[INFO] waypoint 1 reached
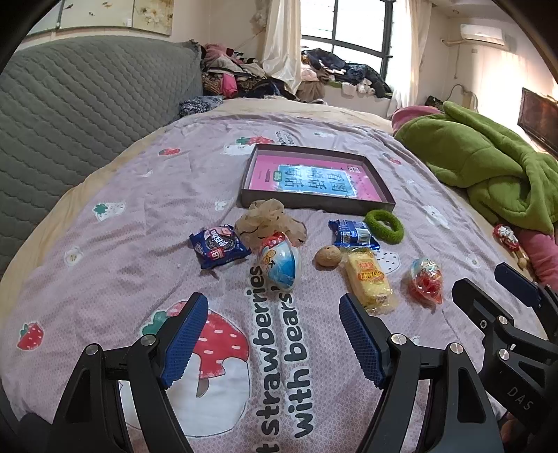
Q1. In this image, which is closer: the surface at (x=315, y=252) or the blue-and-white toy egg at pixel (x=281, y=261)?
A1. The blue-and-white toy egg at pixel (x=281, y=261)

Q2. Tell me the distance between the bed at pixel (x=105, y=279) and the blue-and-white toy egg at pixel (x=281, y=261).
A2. 9.6 inches

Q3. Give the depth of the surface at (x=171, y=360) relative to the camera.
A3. 2.6 inches

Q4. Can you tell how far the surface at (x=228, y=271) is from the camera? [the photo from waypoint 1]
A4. 10.5 inches

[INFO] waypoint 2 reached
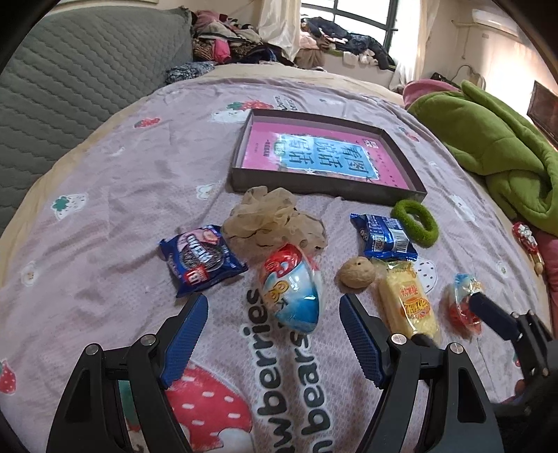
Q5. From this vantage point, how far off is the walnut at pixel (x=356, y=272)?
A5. 7.1 inches

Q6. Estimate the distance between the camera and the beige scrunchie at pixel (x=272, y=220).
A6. 6.8 inches

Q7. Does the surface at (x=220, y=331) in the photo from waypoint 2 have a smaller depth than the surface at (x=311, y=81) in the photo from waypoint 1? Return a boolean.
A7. True

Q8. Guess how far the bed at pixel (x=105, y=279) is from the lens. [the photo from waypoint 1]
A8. 8.9 inches

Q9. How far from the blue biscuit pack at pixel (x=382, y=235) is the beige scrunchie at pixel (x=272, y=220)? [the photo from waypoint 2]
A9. 4.8 inches

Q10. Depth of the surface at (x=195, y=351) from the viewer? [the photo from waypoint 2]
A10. 5.7 inches

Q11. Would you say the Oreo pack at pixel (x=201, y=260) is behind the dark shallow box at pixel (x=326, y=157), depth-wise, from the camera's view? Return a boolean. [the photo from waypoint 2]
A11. False

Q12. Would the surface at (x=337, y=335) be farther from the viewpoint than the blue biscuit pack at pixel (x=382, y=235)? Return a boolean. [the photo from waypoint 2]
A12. False

